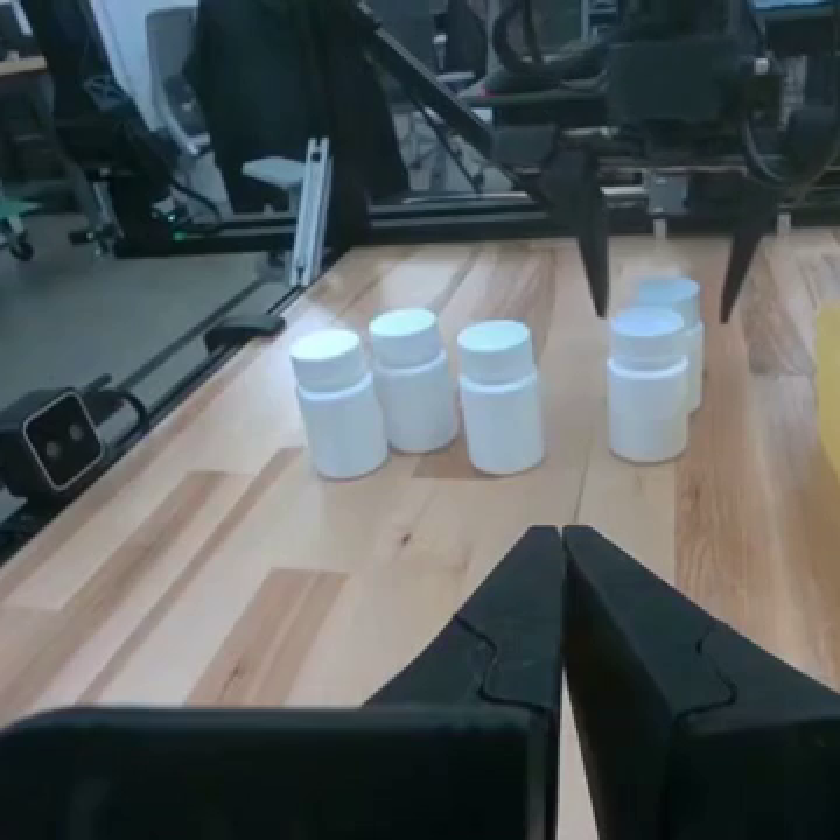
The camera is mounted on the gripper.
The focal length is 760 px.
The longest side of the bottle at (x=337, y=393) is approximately 7.6cm.
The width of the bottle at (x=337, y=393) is 3.7cm.
